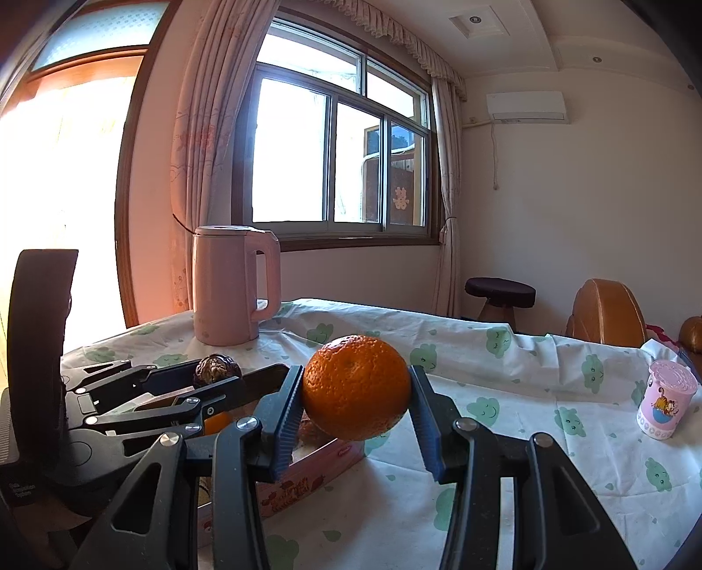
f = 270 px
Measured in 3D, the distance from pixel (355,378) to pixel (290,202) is 146 centimetres.
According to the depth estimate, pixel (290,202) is 139 centimetres from the camera.
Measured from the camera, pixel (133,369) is 14 centimetres away.
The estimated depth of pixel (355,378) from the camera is 10 centimetres.
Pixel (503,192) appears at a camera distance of 205 centimetres.
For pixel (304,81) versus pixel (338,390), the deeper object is pixel (304,81).
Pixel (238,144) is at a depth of 101 centimetres.
